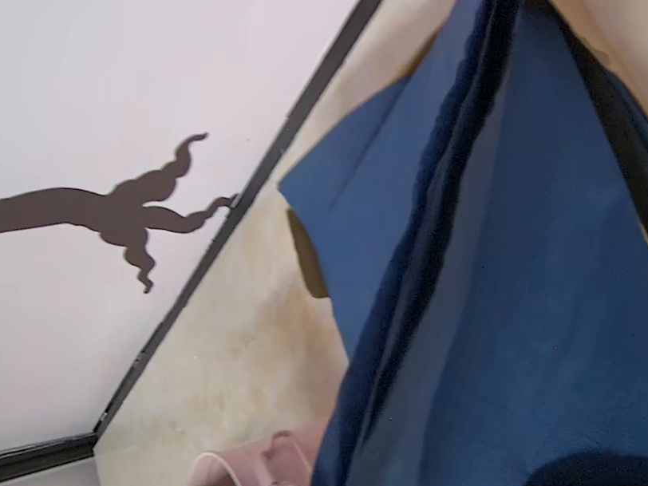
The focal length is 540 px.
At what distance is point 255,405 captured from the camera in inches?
20.35

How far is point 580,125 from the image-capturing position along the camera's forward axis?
0.714ft

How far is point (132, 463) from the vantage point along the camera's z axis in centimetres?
78.1

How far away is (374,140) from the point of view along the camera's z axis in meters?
0.293

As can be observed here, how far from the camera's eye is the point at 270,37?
43.7 cm

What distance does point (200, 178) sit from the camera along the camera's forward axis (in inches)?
21.30

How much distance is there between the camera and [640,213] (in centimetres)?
21.5

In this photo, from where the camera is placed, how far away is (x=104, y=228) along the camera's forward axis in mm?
553

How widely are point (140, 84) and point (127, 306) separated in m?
0.328

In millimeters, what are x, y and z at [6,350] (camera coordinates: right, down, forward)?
(-381, 120, 656)

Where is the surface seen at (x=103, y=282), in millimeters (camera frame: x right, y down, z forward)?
(-255, 42, 626)

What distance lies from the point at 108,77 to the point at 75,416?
2.123 ft

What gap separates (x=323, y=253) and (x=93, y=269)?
37.8 cm

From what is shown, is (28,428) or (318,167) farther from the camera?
(28,428)

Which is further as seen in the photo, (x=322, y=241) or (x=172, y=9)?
(x=172, y=9)

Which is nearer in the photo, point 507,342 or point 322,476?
point 322,476

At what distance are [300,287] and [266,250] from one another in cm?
6.0

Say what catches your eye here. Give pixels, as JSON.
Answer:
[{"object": "navy napkin", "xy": [499, 266]}]
